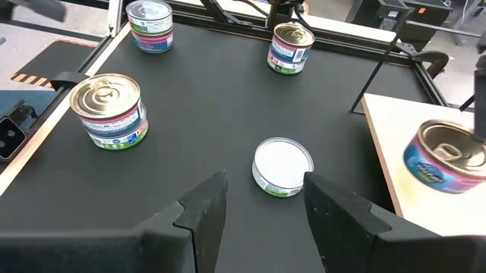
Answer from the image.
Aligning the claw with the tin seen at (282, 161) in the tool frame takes 4.2 cm to the right and 10.1 cm down.
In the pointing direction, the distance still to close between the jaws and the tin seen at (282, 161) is 22.2 cm.
